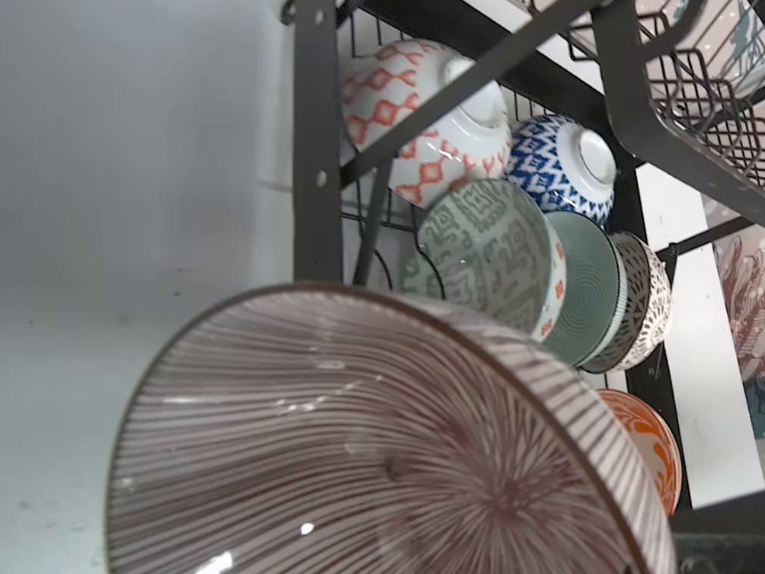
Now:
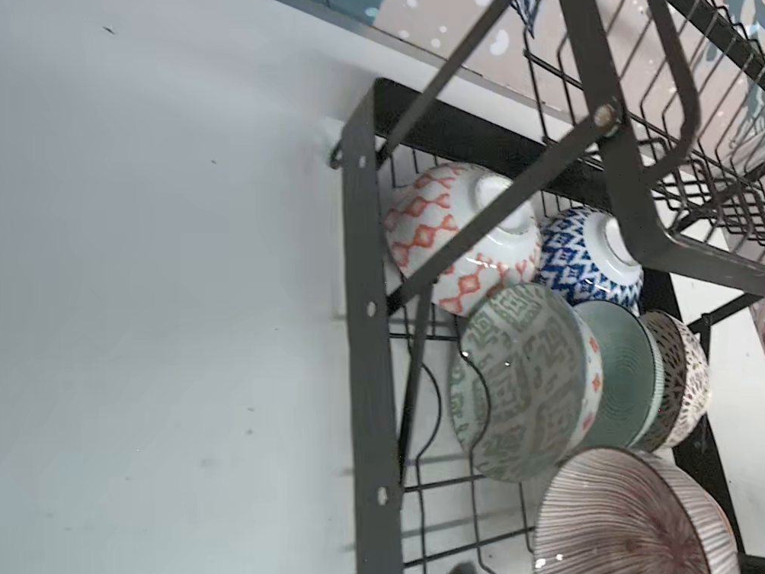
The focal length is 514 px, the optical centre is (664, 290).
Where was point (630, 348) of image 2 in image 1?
[595, 266]
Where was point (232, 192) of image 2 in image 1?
[162, 28]
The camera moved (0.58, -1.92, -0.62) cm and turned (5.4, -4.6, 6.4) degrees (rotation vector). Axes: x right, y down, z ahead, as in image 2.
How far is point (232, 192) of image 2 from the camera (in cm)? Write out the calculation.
Match in image 1: (162, 28)
Lens distortion: small, but non-square pixels can throw off triangulation
Depth ≈ 31.2 cm
